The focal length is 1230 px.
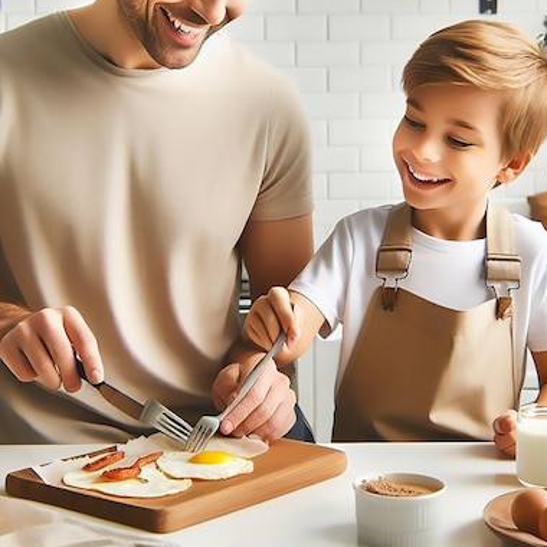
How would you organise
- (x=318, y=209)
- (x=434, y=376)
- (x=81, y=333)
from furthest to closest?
(x=318, y=209) > (x=434, y=376) > (x=81, y=333)

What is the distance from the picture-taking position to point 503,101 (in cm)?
203

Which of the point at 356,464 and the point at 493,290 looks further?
the point at 493,290

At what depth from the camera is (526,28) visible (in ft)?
12.9

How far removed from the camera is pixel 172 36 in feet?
6.38

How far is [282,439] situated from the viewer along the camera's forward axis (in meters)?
1.76

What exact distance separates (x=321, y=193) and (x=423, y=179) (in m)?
1.98

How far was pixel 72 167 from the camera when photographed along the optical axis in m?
2.03

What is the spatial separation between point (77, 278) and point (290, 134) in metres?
0.45

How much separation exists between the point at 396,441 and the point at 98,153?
69 cm

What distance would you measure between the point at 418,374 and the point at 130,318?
0.48 meters

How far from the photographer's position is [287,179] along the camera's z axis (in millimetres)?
2152

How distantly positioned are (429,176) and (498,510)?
690 mm

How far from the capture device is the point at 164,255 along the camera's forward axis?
2061 millimetres

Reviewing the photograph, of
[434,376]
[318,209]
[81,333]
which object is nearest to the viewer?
[81,333]

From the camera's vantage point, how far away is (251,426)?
1743mm

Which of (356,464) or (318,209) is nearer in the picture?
(356,464)

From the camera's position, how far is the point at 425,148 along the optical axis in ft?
6.52

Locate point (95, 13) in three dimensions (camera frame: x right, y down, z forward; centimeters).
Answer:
(-31, -45, 210)

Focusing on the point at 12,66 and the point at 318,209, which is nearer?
the point at 12,66

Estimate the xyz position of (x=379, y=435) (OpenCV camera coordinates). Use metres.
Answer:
(0.18, 0.27, 2.05)

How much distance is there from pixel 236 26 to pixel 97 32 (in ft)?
6.20

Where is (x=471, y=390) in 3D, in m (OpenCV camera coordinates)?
(0.32, 0.19, 2.02)
